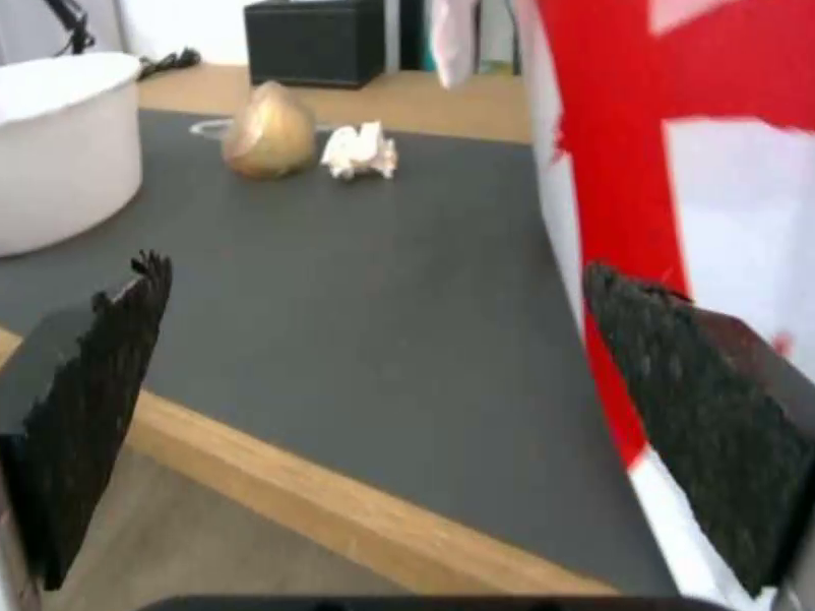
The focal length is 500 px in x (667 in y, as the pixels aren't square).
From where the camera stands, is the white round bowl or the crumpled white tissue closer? white round bowl
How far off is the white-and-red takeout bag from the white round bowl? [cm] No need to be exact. 43
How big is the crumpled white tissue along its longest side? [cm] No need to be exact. 7
